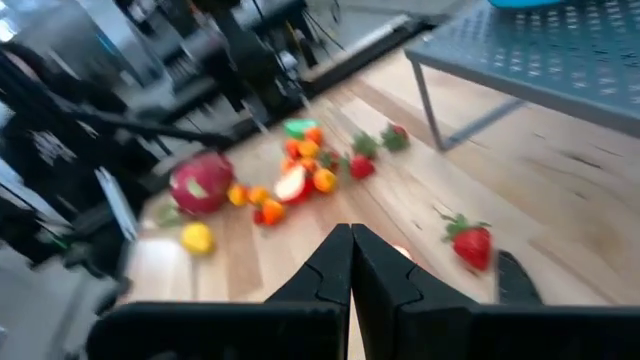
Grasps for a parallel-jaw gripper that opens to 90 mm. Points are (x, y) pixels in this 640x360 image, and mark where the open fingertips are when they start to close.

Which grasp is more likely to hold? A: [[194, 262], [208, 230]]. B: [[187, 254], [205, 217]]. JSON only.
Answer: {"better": "A", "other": "slips"}

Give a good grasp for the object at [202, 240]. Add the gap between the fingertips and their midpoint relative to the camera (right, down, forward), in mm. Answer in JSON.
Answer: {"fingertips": [[187, 260], [219, 229]], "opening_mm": 61, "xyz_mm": [-168, 92, 468]}

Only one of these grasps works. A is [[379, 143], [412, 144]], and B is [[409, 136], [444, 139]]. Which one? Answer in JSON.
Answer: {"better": "A", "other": "finger_hits_object"}

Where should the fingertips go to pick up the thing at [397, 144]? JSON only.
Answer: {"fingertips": [[383, 160], [408, 127]]}

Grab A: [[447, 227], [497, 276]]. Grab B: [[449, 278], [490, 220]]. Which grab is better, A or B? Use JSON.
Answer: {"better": "A", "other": "blocked"}

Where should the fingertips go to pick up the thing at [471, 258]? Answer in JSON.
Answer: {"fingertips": [[446, 236], [499, 262]]}

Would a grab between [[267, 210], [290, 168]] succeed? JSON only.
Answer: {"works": false, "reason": "misses"}

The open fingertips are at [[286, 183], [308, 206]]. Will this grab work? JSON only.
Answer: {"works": true}

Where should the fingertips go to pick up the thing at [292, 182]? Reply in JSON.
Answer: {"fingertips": [[295, 209], [318, 164]]}

